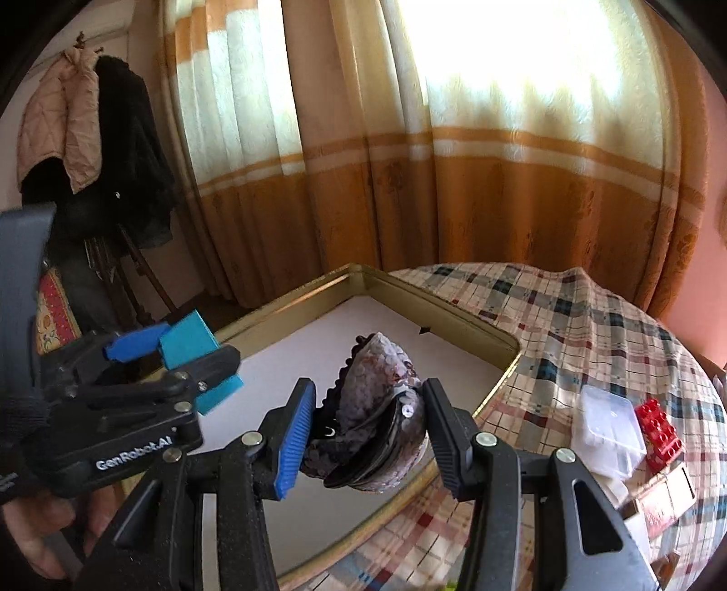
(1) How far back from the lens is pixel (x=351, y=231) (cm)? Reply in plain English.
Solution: The camera depth at pixel (x=351, y=231) is 69.6 centimeters.
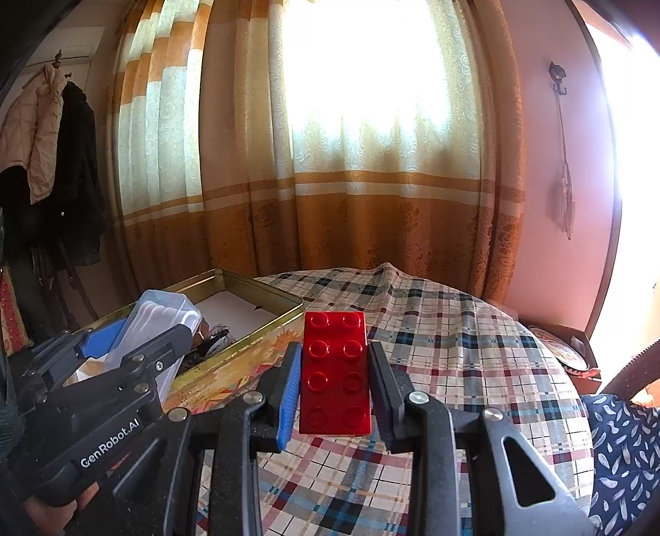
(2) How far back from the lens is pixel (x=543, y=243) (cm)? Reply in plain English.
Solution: The camera depth at pixel (x=543, y=243) is 57.8 centimeters.
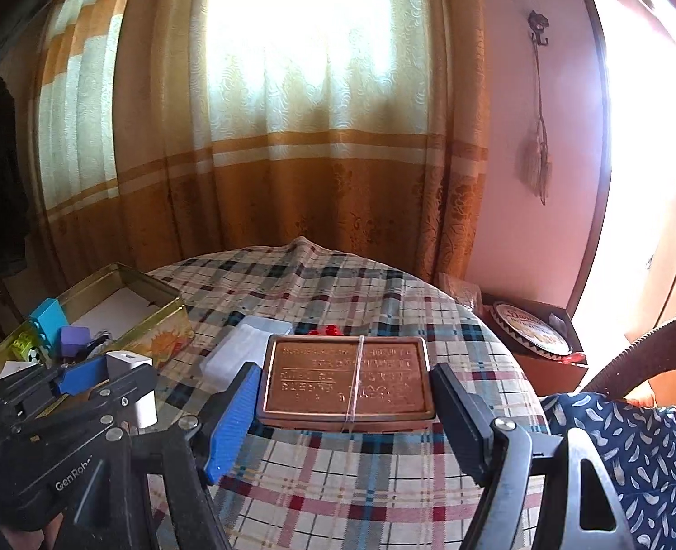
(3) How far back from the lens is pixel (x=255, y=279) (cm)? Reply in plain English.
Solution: The camera depth at pixel (x=255, y=279) is 35.7 centimeters.
